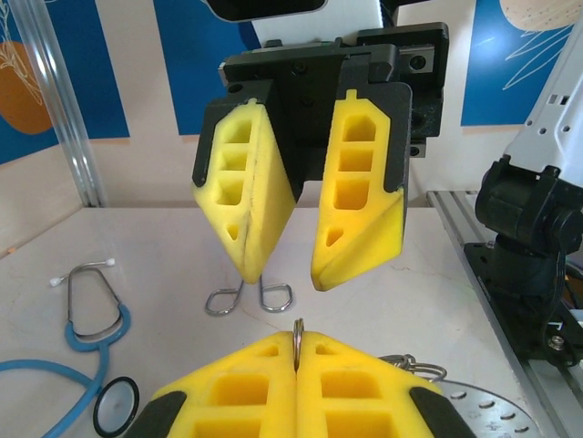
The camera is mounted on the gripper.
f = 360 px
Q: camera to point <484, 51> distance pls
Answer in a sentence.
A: It's 0.580 m away.
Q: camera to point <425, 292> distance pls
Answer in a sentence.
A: It's 0.422 m away.
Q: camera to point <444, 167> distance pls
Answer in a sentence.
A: It's 0.673 m away.
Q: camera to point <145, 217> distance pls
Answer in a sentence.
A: It's 0.674 m away.
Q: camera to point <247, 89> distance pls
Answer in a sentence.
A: It's 0.143 m away.
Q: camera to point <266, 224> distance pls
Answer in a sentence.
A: It's 0.134 m away.
